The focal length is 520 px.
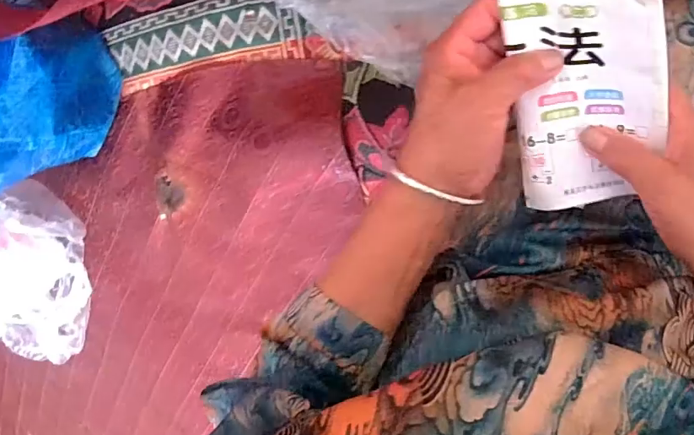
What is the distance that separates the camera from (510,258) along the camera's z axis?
0.32 metres

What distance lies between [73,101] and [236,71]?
0.547ft

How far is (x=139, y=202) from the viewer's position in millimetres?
534

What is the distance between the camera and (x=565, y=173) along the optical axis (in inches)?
11.73

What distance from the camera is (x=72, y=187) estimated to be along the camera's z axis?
0.55 meters

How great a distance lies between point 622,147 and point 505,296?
11.3cm

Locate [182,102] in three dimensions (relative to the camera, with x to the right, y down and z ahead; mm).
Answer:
(-163, -114, 483)

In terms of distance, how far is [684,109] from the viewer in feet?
0.80

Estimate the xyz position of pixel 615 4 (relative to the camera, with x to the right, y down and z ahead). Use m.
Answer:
(0.129, -0.112, 0.221)

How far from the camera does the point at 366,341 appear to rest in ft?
1.02

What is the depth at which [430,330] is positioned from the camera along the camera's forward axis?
30.8 centimetres

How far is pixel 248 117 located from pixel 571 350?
1.180 feet

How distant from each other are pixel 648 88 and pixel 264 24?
32.9 centimetres

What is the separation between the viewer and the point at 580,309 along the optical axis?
26.3 cm

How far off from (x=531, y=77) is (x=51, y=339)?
21.48 inches

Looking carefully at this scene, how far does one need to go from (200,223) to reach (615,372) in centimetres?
42.4

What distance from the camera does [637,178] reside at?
0.858 ft

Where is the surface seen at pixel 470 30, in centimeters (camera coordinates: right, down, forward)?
(6.4, -10.5, 26.8)
